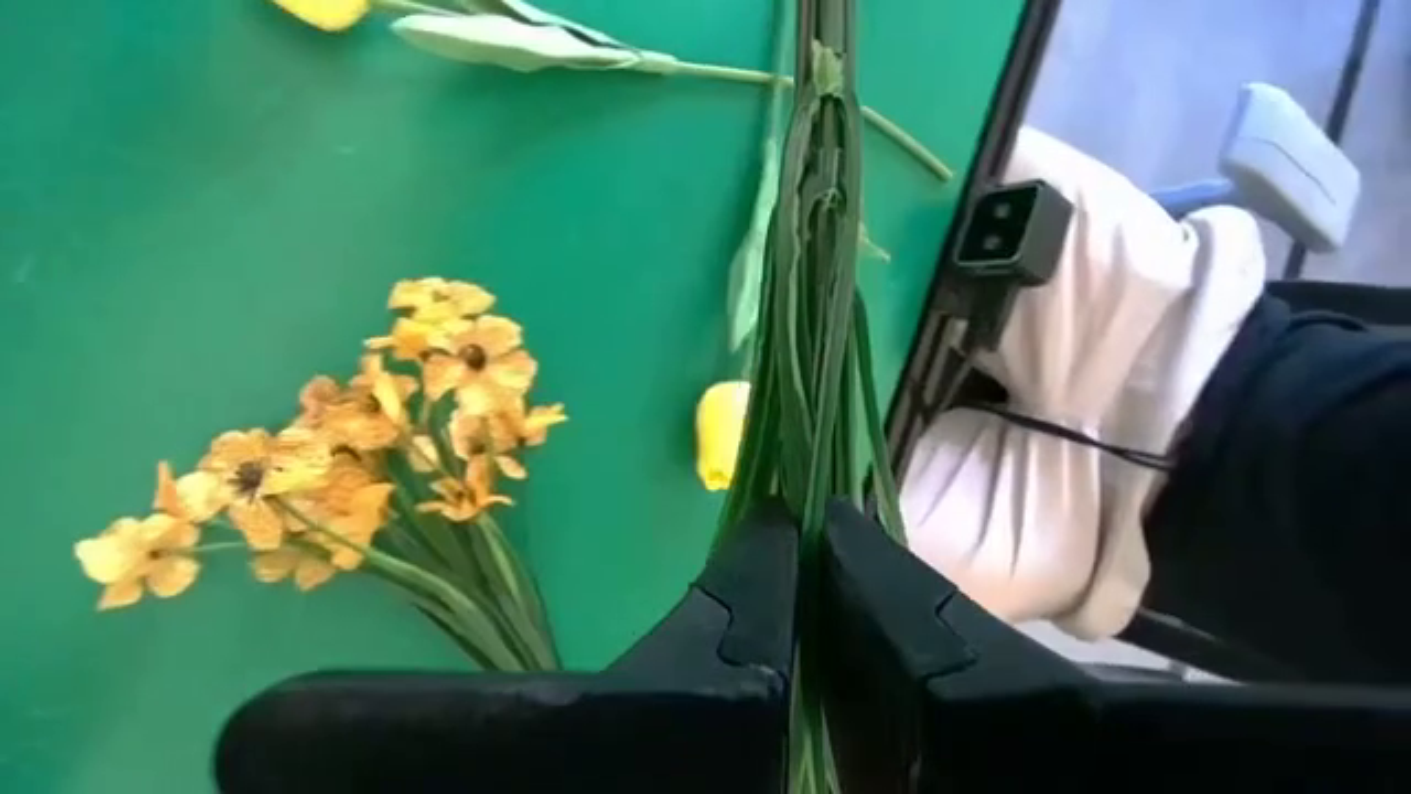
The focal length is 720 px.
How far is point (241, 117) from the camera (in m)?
0.258
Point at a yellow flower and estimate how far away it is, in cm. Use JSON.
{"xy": [722, 406], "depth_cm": 32.4}
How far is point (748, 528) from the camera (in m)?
0.090
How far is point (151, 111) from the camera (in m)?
0.247
